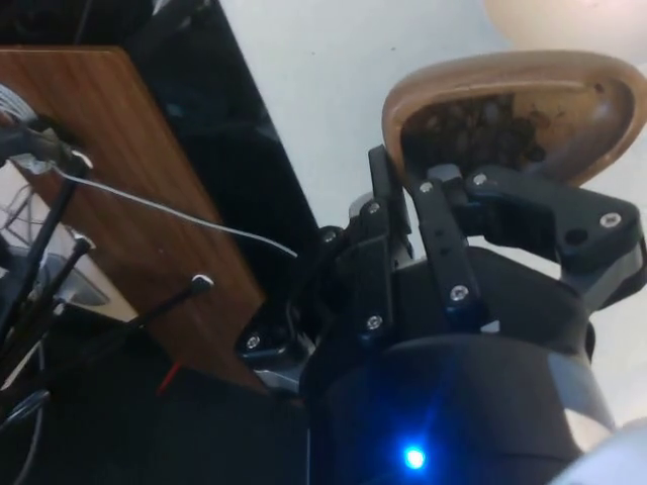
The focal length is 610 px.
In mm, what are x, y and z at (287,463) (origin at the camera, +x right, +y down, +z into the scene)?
(-73, 408, 1196)

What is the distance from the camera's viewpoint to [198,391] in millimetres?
1344

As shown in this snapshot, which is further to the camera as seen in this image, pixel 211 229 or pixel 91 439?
pixel 91 439

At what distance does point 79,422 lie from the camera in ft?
4.445

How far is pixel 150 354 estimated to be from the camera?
1.410 meters

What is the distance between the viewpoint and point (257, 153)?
2.153ft

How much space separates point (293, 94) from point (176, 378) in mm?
984

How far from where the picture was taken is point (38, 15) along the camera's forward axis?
74.4 cm

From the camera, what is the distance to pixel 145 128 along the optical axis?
74.2cm

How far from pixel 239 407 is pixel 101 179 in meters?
0.612

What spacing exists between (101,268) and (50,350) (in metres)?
0.370

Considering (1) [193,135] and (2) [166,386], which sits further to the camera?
(2) [166,386]

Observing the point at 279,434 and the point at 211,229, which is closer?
the point at 211,229

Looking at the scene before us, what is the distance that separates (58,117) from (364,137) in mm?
483

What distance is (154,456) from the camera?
1288 mm

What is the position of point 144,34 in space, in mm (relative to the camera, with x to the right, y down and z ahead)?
(-185, -224, 634)

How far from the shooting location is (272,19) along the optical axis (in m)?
0.480
